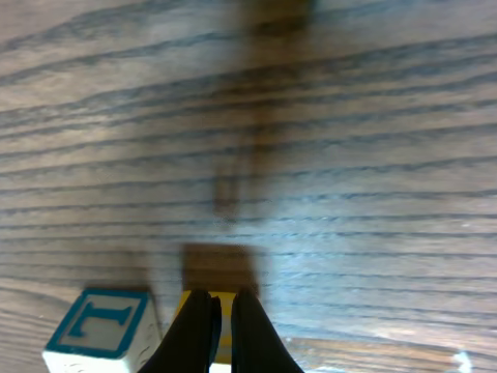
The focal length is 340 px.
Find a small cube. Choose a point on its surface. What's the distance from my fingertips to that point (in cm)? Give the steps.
Where the fingertips would meet: pixel (209, 306), depth ≈ 9.5 cm
Small cube: pixel (107, 336), depth ≈ 11.6 cm
Forward = object depth - fingertip depth = 11.6 - 9.5 = 2.1 cm
Right of the fingertips ≈ -3.6 cm
Down from the fingertips ≈ 1.8 cm
Total distance = √(forward² + right² + down²) = √(2.1² + (-3.6)² + 1.8²) = 4.5 cm
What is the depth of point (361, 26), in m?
0.081
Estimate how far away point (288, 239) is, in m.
0.112
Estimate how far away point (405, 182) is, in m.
0.096
